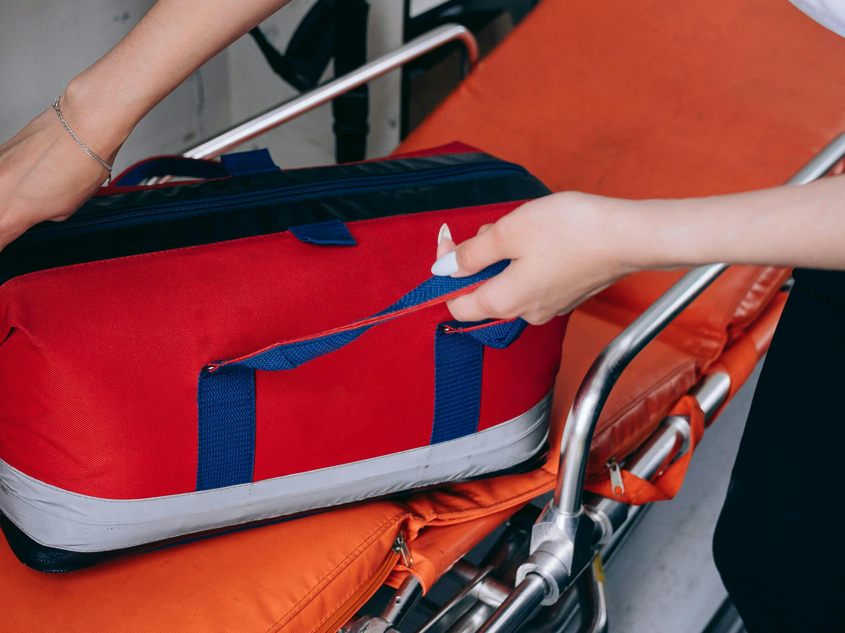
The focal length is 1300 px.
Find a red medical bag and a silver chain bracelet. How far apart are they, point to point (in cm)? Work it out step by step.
Red medical bag: pixel (243, 351), depth ≈ 84.1 cm
Silver chain bracelet: pixel (77, 137), depth ≈ 81.2 cm
Gap across the image ≈ 17.0 cm
Depth gap = 84.1 - 81.2 = 2.9 cm
Distance = √(gap across the image² + depth gap²) = √(17.0² + 2.9²) = 17.2 cm
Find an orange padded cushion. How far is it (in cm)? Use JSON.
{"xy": [661, 90], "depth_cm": 127.8}
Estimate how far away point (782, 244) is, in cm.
66.1
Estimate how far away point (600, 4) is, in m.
1.338
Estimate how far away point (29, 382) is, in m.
0.815
